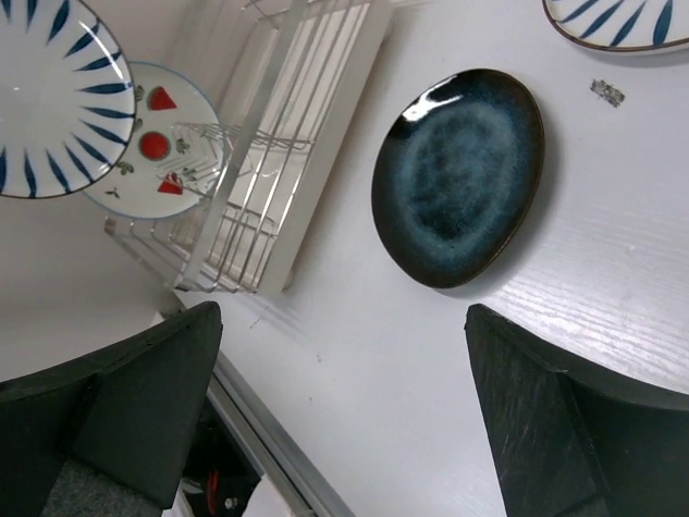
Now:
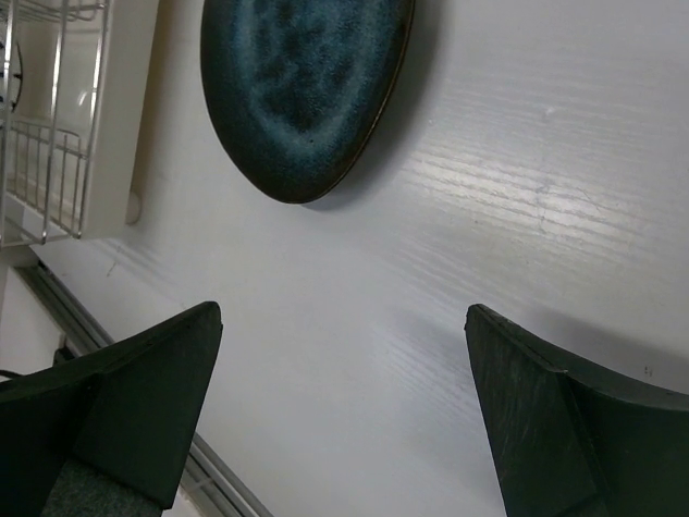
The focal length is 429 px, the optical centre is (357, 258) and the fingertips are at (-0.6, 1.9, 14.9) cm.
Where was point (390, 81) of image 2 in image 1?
[521, 216]
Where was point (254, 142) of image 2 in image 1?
[406, 242]
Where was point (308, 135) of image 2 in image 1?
[450, 243]
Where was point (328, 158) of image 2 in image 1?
[465, 260]
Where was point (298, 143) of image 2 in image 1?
[442, 247]
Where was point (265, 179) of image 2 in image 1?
[413, 268]
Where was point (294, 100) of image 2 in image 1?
[441, 218]
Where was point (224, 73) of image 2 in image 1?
[389, 193]
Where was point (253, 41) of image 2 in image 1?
[413, 176]
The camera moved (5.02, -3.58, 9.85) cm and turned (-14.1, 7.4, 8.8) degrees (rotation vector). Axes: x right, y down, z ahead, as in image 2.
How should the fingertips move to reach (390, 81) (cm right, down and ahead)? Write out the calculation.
Match in image 1: (521, 216)
Lens distortion: small
Corrected for the turn = (521, 216) rotated by (14.1, -7.4, -8.8) degrees = (452, 87)
Disparity in x = 452 - 390 = 62 px
Pixels from centre = 452 - 357 = 95 px
Depth = (focal length * move right - pixels from centre * move ahead) / disparity = (429 * 5.02 - 95 * 9.85) / 62 = (2153.58 - 935.75) / 62 = 1217.83 / 62 = 19.6 cm
Right of the camera = (x - centre x) * depth / focal length = (390 - 357) * 19.6 / 429 = 1.5 cm
Down from the camera = (y - centre y) * depth / focal length = (81 - 258) * 19.6 / 429 = -8.1 cm
From the fingertips = (right, down, depth) - fingertips = (1.5, -8.1, 19.6) - (-0.6, 1.9, 14.9) = (2.1, -10.0, 4.7) cm
Between the fingers? no
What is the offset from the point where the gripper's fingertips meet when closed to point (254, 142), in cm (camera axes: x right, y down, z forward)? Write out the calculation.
Match in image 1: (406, 242)
Lens distortion: small
Corrected for the turn = (406, 242) rotated by (14.1, -7.4, -8.8) degrees = (340, 130)
Disparity in x = 340 - 254 = 86 px
Pixels from centre = 340 - 357 = -17 px
Depth = (focal length * move right - pixels from centre * move ahead) / disparity = (429 * 5.02 - (-17) * 9.85) / 86 = (2153.58 - (-167.45)) / 86 = 2321.03 / 86 = 27.0 cm
Right of the camera = (x - centre x) * depth / focal length = (254 - 357) * 27.0 / 429 = -6.5 cm
Down from the camera = (y - centre y) * depth / focal length = (142 - 258) * 27.0 / 429 = -7.3 cm
From the fingertips = (right, down, depth) - fingertips = (-6.5, -7.3, 27.0) - (-0.6, 1.9, 14.9) = (-5.9, -9.2, 12.1) cm
Between the fingers? no
